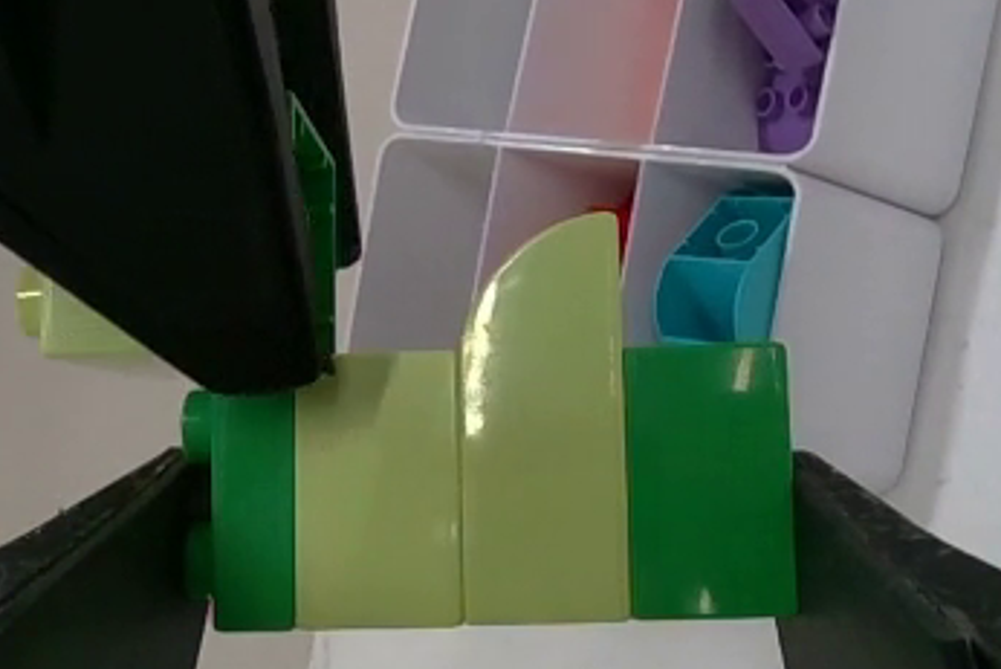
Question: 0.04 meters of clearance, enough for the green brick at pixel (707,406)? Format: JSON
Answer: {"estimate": true}

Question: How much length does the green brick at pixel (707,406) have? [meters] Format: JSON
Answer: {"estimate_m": 0.030}

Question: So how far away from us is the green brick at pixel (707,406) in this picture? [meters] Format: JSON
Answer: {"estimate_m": 0.128}

